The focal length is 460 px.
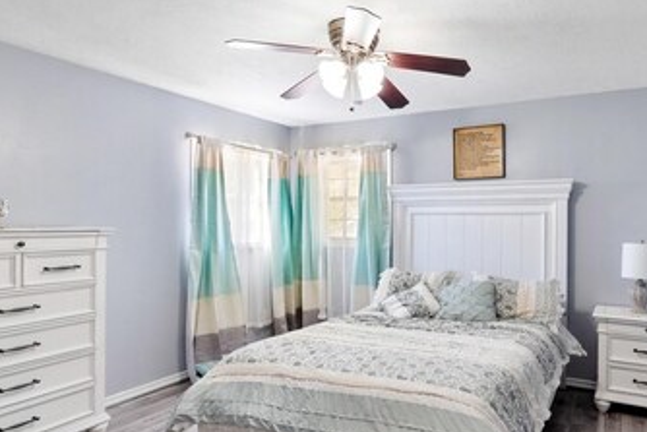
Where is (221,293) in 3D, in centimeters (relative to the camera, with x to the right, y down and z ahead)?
(-83, 70, 433)

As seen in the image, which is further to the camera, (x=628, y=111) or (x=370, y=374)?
(x=628, y=111)

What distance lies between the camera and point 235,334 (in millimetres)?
4416

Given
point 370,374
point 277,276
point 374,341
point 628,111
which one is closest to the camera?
point 370,374

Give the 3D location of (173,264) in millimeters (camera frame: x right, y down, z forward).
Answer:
(-1185, 413, 4181)

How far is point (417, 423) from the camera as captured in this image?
1.83 m

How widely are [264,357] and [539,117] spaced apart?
115 inches

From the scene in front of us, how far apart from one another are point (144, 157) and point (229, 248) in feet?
3.36

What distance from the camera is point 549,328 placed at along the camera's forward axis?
2.87 metres

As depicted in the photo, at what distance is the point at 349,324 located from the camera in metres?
3.12

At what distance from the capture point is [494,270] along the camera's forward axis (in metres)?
3.70

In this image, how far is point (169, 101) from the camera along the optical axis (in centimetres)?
412

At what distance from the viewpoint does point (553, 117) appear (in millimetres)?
3555

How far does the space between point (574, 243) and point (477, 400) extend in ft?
7.42

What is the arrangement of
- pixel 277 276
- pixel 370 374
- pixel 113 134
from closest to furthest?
pixel 370 374, pixel 113 134, pixel 277 276

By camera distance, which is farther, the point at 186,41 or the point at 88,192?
the point at 88,192

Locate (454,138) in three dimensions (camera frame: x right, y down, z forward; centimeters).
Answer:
(124, -72, 406)

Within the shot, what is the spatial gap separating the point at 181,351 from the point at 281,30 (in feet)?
9.46

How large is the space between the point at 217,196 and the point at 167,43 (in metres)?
1.54

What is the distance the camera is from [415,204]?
424 centimetres

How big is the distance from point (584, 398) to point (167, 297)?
3.47 m

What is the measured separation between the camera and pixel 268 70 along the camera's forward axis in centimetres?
335
